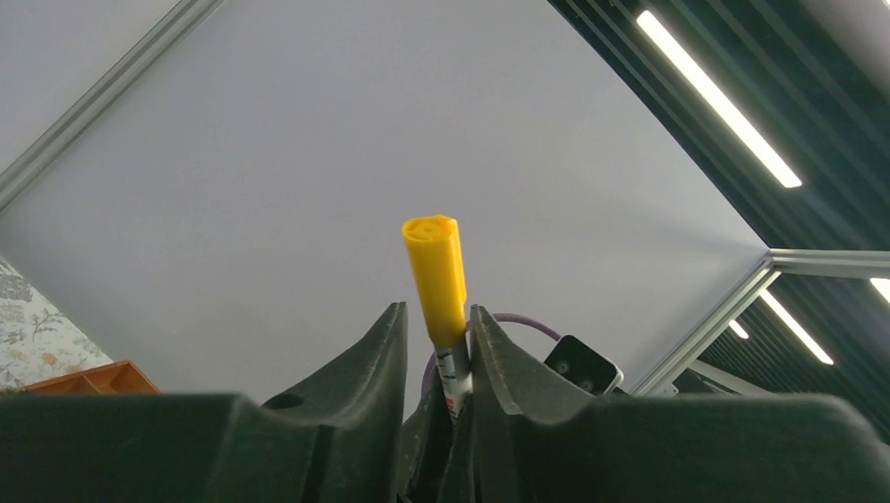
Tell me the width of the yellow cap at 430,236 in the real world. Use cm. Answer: It measures about 1.2 cm.
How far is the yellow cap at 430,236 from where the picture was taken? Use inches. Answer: Estimated at 4.1 in.
